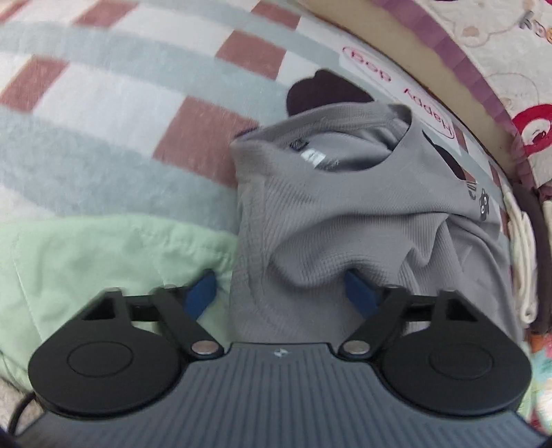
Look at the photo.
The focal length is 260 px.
* **the spot at pixel x=267, y=37 camera range:** 0.26 m
* **range to the spot at pixel x=284, y=292:** 0.14 m
* **the spot at pixel x=432, y=33 range from camera:** 0.30 m
* **viewer distance to the spot at pixel x=276, y=230:** 0.14 m
* **dist the spot at pixel x=284, y=292 to the spot at pixel x=321, y=148:** 0.11 m
* **measured depth of the spot at pixel x=383, y=111:** 0.21 m
* **more distant of the spot at pixel x=194, y=31 / the spot at pixel x=321, y=148:** the spot at pixel x=194, y=31
* **the spot at pixel x=267, y=37 to the spot at pixel x=432, y=33 straight line:** 0.30 m
